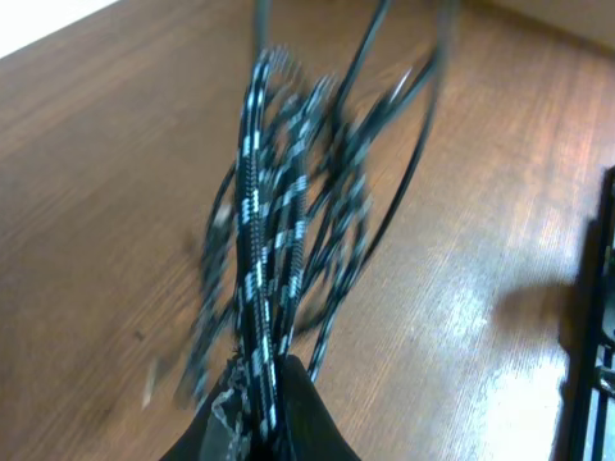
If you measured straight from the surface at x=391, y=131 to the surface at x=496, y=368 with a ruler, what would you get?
Roughly 12.2 inches
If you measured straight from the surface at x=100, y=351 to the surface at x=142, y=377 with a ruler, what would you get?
Roughly 1.6 inches
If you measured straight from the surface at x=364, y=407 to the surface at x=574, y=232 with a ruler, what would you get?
Roughly 13.5 inches
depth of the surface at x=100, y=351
Roughly 12.9 inches
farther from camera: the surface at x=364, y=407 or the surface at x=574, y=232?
The surface at x=574, y=232
